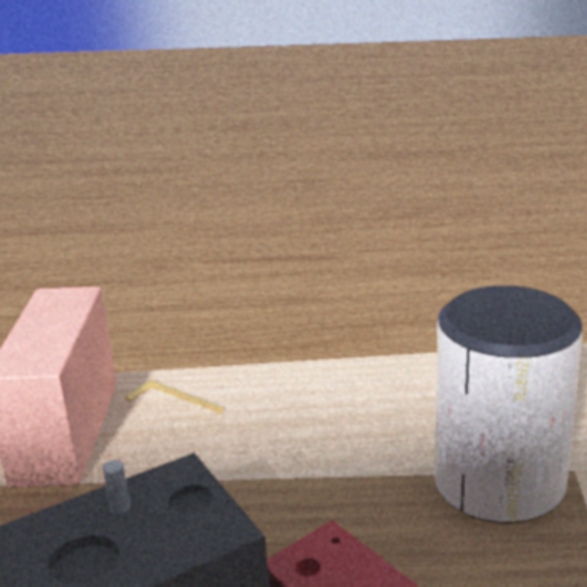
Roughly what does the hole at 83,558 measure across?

Around 3 centimetres

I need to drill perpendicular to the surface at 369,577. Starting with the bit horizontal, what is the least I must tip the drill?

Around 90 deg

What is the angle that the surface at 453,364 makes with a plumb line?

Around 0 deg

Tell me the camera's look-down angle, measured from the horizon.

Around 27 deg

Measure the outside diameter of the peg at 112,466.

Around 1 centimetre

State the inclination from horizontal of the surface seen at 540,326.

Around 0 deg

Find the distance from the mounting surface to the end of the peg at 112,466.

Around 2 centimetres

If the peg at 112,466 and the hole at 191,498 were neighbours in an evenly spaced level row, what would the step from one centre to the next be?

Around 3 centimetres

